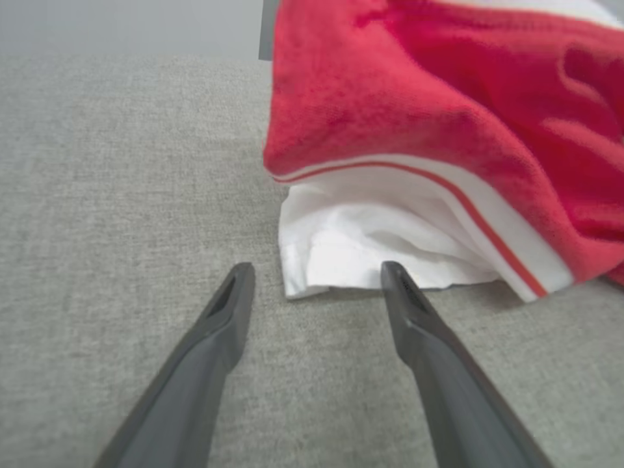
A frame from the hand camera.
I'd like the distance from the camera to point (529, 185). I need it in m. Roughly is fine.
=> Approximately 0.09 m.
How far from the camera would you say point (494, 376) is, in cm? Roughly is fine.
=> 10 cm.
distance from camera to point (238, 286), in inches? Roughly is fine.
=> About 4 in from the camera.
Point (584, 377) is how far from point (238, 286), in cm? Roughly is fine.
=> 14 cm or so.
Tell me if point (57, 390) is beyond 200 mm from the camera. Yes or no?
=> no
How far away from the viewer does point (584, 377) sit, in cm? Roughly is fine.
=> The depth is 11 cm.
